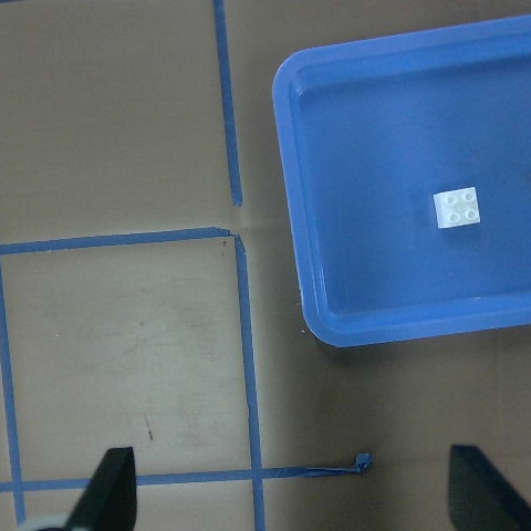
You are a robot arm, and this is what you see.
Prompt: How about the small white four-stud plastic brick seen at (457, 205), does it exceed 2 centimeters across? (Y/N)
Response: Y

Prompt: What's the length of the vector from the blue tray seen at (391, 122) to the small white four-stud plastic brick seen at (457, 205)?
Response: Roughly 9.8 centimeters

